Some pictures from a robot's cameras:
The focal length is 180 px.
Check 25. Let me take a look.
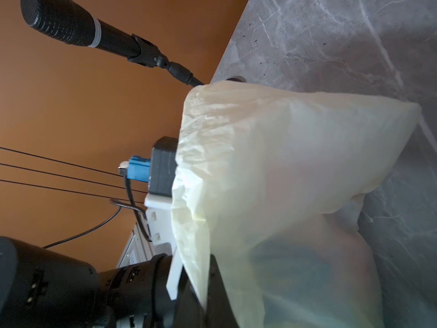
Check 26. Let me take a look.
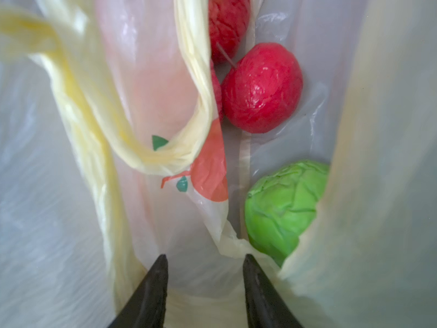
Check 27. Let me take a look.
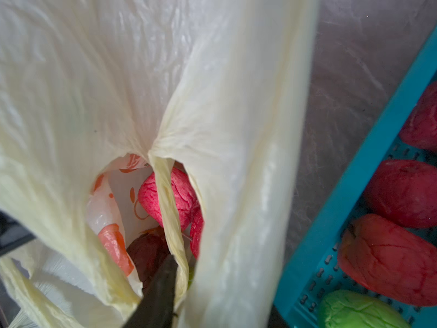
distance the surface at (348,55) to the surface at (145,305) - 329 millimetres
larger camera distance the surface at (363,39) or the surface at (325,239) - the surface at (363,39)
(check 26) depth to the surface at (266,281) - 76 millimetres
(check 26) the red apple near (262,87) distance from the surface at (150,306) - 125 millimetres
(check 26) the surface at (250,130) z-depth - 141 millimetres
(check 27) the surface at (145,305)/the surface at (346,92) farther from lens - the surface at (346,92)
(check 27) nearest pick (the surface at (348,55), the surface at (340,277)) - the surface at (340,277)
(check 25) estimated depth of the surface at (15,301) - 78 millimetres
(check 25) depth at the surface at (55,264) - 100 millimetres
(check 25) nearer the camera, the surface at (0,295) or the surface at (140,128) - the surface at (0,295)
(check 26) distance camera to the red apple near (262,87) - 124 millimetres
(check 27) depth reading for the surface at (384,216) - 172 millimetres
